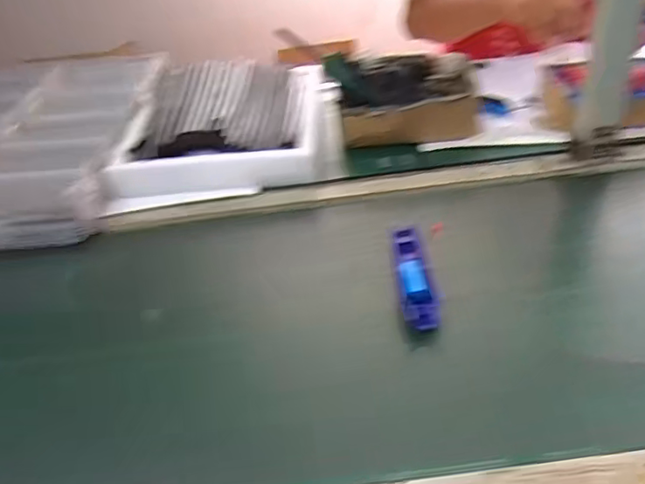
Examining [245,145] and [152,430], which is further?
[245,145]

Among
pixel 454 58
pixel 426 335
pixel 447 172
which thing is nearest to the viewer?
pixel 426 335

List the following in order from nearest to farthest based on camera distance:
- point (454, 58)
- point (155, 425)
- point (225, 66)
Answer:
point (155, 425)
point (454, 58)
point (225, 66)

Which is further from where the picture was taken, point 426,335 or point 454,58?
point 454,58

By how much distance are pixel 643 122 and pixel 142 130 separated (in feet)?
2.410

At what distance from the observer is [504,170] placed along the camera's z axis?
779mm

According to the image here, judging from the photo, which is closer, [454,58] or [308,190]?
[308,190]

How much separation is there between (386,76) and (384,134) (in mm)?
96

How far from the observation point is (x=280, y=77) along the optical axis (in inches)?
39.73

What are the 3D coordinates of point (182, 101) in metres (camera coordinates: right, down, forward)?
(-0.230, -0.230, 0.950)

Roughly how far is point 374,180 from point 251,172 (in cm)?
17.0

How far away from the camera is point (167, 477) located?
29.14 inches

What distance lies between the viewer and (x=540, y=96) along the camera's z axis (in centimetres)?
93.3

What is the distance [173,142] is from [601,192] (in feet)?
1.951

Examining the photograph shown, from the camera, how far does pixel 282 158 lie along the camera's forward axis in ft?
2.593

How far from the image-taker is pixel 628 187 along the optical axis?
30.40 inches

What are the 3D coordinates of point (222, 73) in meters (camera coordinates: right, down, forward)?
(-0.178, -0.299, 1.030)

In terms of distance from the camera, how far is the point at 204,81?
3.308 feet

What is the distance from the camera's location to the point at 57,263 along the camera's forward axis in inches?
27.02

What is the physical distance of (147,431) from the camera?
0.729 meters

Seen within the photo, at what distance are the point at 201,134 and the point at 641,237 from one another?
58.4cm

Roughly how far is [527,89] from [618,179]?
0.235 metres

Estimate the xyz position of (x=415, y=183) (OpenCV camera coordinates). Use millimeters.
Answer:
(127, -80, 790)
